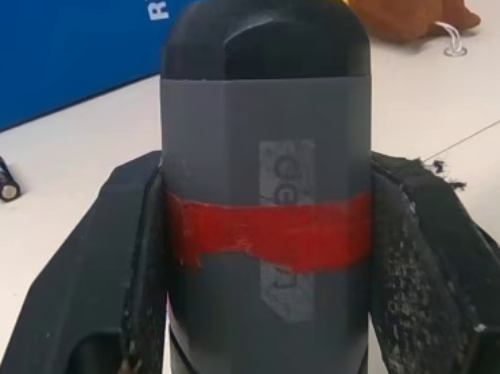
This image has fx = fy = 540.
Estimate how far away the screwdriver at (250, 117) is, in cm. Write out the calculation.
Actual span: about 3.2 cm
Edges: (162, 117), (369, 117)
Span in the image = 369 - 162 = 207 px
Depth = focal length * actual span / span in the image = 540 * 3.2 / 207 = 8.3 cm
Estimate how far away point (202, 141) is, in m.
0.079
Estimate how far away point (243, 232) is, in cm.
7.7
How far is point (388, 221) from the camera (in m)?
0.078
